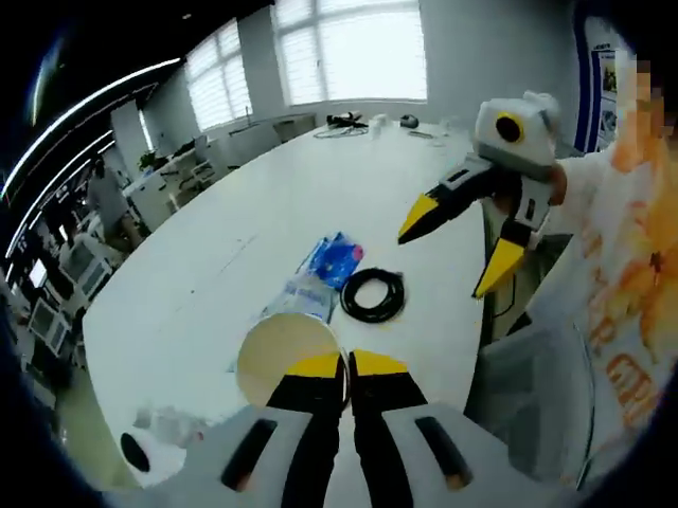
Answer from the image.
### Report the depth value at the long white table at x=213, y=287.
458 millimetres

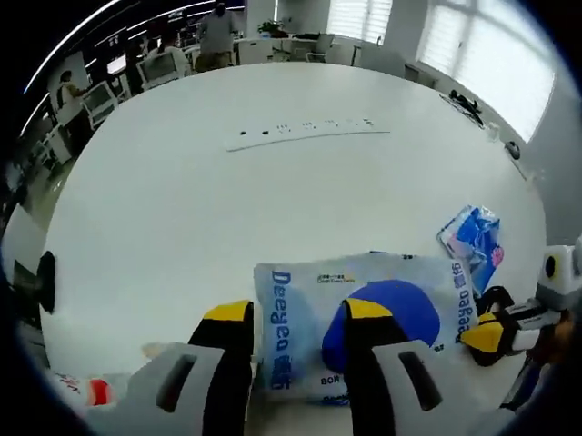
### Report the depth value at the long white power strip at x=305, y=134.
268 millimetres

